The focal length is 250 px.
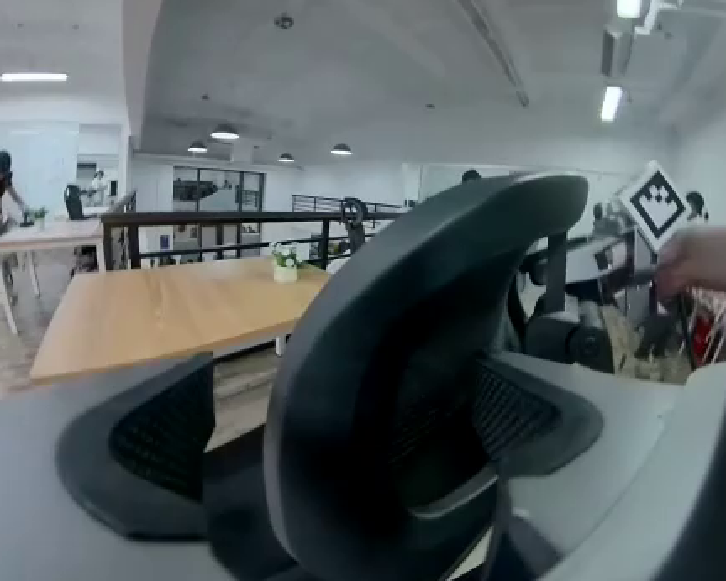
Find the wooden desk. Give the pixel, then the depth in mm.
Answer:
[172, 304], 810 mm

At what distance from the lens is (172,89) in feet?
11.374

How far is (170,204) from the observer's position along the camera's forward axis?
6.213 m

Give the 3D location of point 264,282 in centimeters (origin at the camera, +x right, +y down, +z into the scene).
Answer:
(-45.7, -2.5, 114.1)

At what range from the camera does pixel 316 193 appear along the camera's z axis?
22.717ft

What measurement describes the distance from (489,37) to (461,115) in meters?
2.825

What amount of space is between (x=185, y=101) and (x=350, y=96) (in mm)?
4014

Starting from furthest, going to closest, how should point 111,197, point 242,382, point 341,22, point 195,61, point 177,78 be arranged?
point 111,197
point 177,78
point 195,61
point 341,22
point 242,382

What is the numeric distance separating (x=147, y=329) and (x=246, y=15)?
12.606 feet

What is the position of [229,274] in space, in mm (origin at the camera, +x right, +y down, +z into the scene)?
(-672, -62, 1189)

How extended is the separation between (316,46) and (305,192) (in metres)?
4.539

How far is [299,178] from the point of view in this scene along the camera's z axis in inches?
271.02

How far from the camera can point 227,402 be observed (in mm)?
1459

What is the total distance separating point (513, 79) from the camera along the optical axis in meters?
2.828

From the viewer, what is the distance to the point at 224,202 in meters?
6.887

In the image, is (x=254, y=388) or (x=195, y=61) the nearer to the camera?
(x=254, y=388)

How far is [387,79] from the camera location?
11.949ft

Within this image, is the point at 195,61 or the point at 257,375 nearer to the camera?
the point at 257,375
